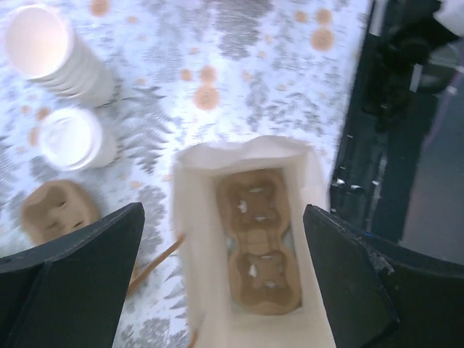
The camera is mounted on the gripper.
1. how far left or right do the fingers have to go to be in line with the brown pulp cup carrier at pixel (x=254, y=206)
Right by 46 mm.
2. Tell me the along-axis distance from the gripper's tips to the brown pulp cup carrier at pixel (x=254, y=206).
180 mm.
